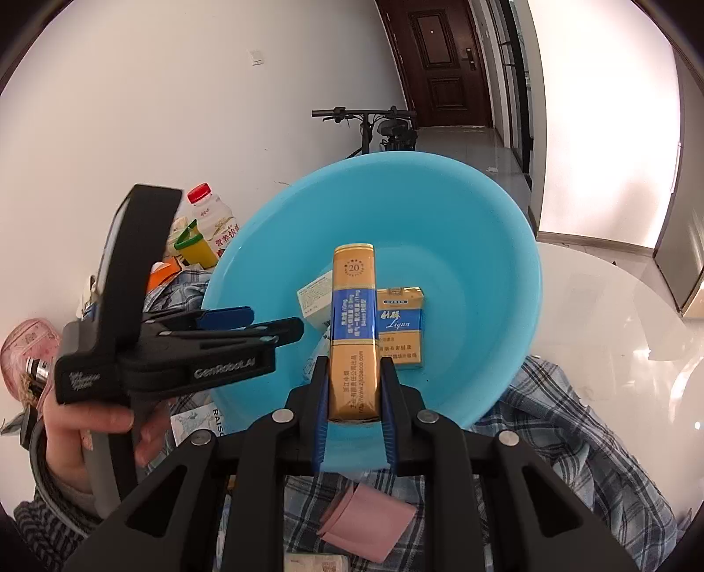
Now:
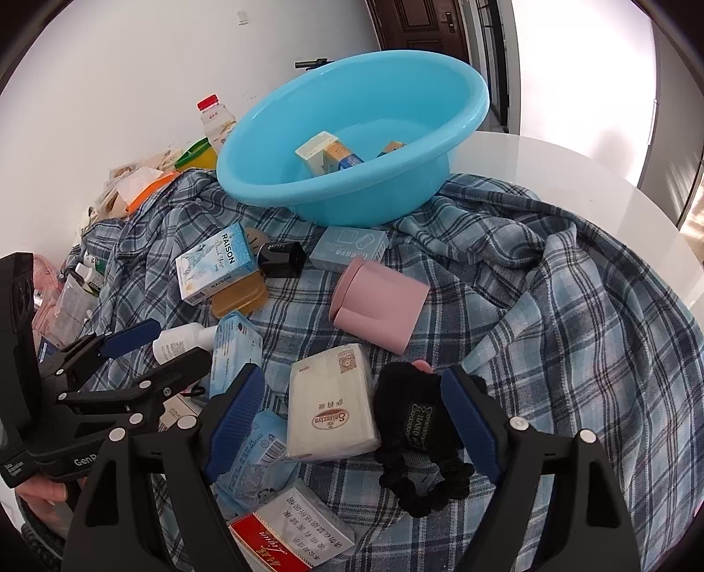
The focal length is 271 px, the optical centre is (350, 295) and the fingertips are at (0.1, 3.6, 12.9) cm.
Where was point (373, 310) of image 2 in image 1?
[358, 534]
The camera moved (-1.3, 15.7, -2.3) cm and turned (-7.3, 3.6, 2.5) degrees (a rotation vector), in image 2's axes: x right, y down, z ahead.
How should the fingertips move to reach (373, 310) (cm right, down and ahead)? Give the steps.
In image 1: (358, 534)
Lens distortion: too large to triangulate
Depth ~ 19.7 cm
Right of the camera = (x - centre x) * depth / focal length = (373 - 350) * 19.7 / 271 = 1.7 cm
Down from the camera = (y - centre y) * depth / focal length = (310 - 295) * 19.7 / 271 = 1.1 cm
Offset = (right, down, depth) - fingertips = (1.7, 1.1, 19.7) - (0.1, 3.6, 12.9) = (1.6, -2.5, 6.8) cm
Would closing now pinch that exact spot? no
